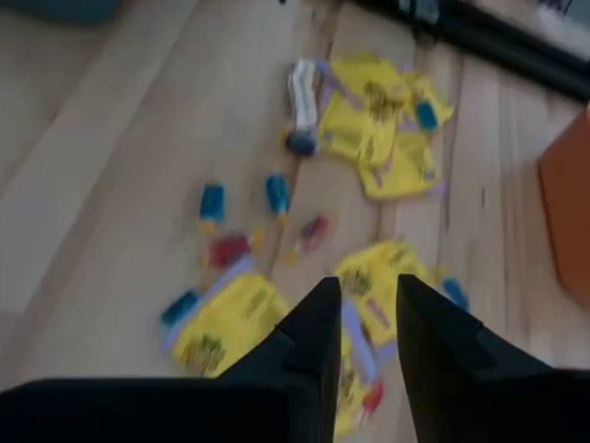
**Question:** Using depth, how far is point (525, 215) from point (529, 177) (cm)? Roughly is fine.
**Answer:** 5 cm

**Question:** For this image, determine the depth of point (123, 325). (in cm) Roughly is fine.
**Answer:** 26 cm

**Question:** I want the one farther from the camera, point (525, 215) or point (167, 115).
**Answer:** point (525, 215)

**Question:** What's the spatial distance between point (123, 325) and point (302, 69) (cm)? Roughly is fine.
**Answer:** 26 cm

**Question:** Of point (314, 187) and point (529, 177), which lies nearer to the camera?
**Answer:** point (314, 187)

